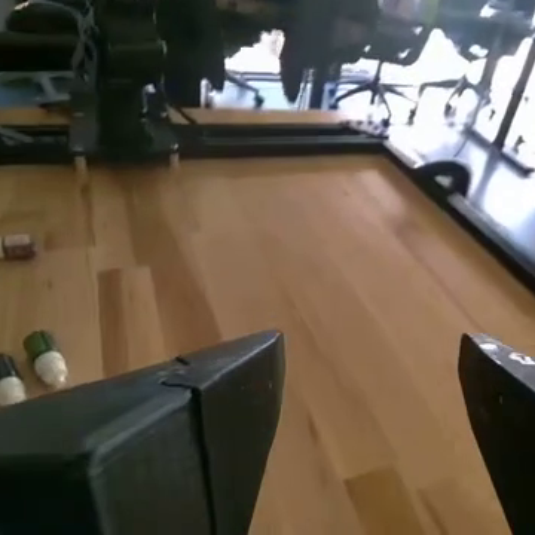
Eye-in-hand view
Question: How far apart are the fingertips and the bottle located at (x=5, y=247)? Use millimetres.
Answer: 430

